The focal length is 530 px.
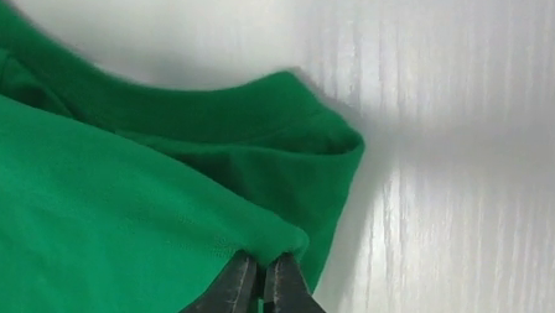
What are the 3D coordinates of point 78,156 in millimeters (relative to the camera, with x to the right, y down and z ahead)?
(-67, 0, 179)

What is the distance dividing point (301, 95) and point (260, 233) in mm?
62

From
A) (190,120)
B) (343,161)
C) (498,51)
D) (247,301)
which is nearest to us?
(247,301)

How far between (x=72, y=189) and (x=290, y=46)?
0.295 ft

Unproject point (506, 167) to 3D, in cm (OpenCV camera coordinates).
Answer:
(7.1, 0.4, 16.5)

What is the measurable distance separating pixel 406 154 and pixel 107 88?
0.420ft

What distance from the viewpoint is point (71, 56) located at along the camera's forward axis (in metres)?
0.24

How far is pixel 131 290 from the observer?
228mm

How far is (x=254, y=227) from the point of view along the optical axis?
0.15 m

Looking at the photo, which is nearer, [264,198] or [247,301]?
[247,301]

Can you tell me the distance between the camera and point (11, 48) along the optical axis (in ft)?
0.80

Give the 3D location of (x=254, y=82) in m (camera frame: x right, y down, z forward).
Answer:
(-0.008, -0.027, 0.196)

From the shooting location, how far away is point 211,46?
20.4 cm

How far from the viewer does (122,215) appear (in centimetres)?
17.7

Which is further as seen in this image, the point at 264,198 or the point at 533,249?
the point at 264,198

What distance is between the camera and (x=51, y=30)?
9.51 inches

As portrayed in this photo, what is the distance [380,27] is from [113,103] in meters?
0.12

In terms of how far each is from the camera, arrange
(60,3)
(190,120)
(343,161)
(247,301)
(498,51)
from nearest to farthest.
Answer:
(247,301), (498,51), (343,161), (190,120), (60,3)

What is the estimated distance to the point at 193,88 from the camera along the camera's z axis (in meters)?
0.21

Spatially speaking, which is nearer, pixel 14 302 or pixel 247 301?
pixel 247 301

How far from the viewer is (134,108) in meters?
0.22

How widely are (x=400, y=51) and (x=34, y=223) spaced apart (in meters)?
0.18

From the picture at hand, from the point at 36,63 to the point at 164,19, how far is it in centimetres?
7.0
